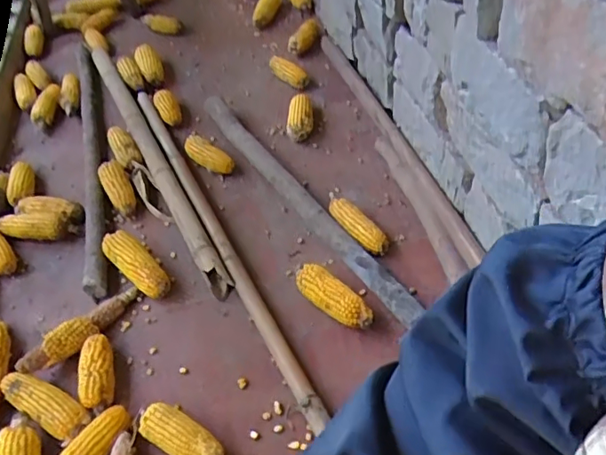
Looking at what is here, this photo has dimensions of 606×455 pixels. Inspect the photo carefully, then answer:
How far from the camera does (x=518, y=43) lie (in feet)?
2.08

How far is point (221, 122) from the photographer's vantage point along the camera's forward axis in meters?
1.35

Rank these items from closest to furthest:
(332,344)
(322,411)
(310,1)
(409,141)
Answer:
(322,411) < (332,344) < (409,141) < (310,1)

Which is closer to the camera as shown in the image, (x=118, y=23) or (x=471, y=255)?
(x=471, y=255)

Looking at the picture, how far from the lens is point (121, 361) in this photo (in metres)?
0.97

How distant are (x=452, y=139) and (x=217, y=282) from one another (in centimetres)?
48.6

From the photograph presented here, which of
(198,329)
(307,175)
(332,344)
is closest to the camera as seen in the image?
(332,344)

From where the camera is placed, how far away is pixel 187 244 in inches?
43.60

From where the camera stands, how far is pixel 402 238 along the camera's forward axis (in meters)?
1.06

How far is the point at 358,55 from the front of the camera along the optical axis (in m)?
1.34

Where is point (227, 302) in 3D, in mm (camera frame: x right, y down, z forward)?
(-136, 136, 1035)

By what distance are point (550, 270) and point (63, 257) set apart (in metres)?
1.10

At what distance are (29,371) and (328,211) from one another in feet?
1.92

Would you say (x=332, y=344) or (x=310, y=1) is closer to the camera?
(x=332, y=344)

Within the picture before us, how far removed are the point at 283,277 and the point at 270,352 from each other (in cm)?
16.4

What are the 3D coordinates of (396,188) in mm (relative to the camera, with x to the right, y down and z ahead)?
(186, -77, 1132)

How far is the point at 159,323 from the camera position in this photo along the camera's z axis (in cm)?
102.4

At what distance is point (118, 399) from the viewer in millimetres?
919

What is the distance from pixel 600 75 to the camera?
1.731ft

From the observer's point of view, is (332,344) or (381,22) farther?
(381,22)

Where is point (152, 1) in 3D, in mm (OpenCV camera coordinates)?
(-533, -800, 2016)

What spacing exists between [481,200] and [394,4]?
39.5 centimetres

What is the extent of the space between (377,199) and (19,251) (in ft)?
2.47
